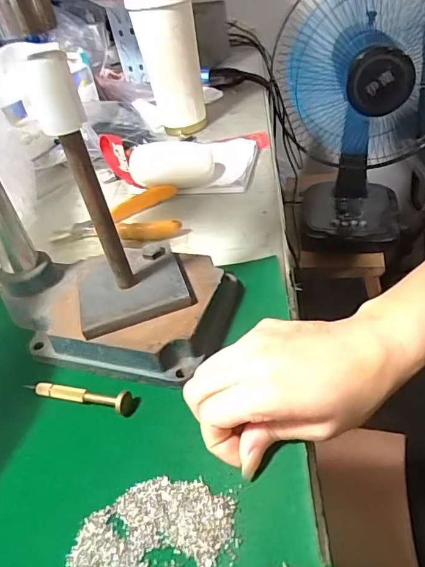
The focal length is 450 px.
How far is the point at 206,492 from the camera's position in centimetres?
26.5

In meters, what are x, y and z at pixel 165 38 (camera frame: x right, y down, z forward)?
(-0.060, -0.312, 0.568)

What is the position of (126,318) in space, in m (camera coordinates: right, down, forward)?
(-0.061, 0.025, 0.327)

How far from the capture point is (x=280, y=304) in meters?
0.36

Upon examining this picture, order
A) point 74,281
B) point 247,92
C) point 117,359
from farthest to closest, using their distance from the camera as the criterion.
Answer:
point 247,92 → point 74,281 → point 117,359

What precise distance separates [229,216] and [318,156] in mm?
402

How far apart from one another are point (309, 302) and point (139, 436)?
24.78 inches

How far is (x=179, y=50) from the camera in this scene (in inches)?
22.89

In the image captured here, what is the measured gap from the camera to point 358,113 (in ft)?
2.37

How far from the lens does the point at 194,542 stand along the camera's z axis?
0.25 metres

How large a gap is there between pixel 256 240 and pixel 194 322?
142 millimetres

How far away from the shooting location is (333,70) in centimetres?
73.8

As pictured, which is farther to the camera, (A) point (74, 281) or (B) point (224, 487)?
(A) point (74, 281)

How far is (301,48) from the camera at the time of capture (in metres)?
0.75

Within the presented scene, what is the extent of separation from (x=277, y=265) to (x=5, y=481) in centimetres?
25.6

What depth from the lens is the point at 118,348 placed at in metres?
0.32

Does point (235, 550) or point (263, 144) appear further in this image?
point (263, 144)

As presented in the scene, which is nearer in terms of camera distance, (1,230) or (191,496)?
(191,496)

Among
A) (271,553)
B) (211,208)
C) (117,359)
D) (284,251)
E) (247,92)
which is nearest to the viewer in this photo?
(271,553)

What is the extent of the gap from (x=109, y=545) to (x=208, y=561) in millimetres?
55

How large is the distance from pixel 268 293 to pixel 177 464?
0.15 meters

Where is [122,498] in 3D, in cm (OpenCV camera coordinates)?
(-5.2, 12.4, 27.0)

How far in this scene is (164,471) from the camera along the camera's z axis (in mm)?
279
